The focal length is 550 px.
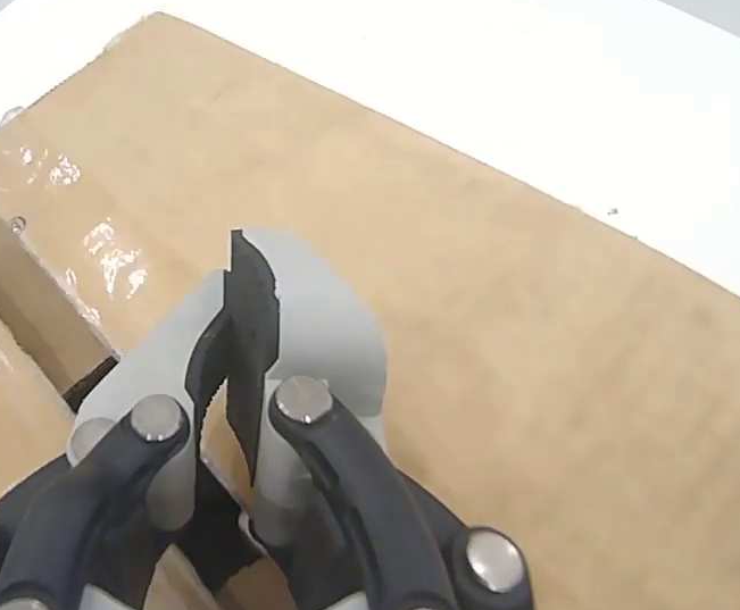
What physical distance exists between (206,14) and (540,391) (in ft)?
1.500

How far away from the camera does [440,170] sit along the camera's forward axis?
16.6 cm

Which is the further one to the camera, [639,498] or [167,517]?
[639,498]

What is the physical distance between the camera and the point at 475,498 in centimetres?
13.0

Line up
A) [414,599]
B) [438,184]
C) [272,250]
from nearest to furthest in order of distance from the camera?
[414,599]
[272,250]
[438,184]

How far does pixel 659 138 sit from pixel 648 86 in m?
0.038

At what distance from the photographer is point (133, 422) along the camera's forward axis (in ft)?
0.250

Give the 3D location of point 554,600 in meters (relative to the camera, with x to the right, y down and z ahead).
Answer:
(0.037, 0.060, 0.122)

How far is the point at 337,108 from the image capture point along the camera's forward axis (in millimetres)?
183

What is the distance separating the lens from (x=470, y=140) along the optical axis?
36.2 centimetres

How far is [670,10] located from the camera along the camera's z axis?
375 mm

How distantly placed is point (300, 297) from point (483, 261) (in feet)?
0.228

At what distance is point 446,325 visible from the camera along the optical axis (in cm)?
14.7

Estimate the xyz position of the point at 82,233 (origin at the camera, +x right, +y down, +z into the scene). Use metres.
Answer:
(-0.101, -0.025, 0.175)

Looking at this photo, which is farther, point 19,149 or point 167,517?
point 19,149

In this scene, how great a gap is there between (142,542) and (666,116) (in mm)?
373

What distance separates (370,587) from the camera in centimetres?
6.7

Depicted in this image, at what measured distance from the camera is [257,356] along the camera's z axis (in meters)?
0.101

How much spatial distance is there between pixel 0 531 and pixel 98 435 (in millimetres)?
18

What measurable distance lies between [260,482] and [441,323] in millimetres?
72

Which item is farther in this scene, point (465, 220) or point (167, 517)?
point (465, 220)

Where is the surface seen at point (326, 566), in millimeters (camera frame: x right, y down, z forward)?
(-6, 37, 79)

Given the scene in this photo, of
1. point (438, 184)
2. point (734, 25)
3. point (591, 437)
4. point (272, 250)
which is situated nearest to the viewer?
point (272, 250)
